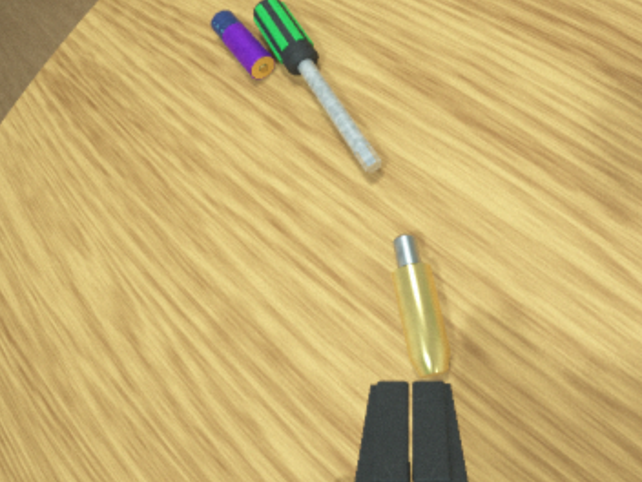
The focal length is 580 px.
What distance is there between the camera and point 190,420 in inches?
9.59

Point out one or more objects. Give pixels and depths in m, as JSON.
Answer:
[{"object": "plug", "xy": [420, 309], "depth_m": 0.204}, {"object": "battery", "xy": [243, 44], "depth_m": 0.280}, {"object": "screwdriver", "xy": [303, 62], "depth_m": 0.263}]

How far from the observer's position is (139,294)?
27.5 centimetres

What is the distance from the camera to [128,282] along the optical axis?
0.280 meters

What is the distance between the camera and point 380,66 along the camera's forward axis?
26.2 centimetres

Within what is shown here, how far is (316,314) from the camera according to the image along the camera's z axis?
0.773ft

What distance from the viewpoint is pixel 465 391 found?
0.203m

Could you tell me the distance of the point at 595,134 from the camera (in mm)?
212

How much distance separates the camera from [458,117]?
238mm

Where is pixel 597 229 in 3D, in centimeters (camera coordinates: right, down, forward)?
(10.4, -0.4, 20.2)
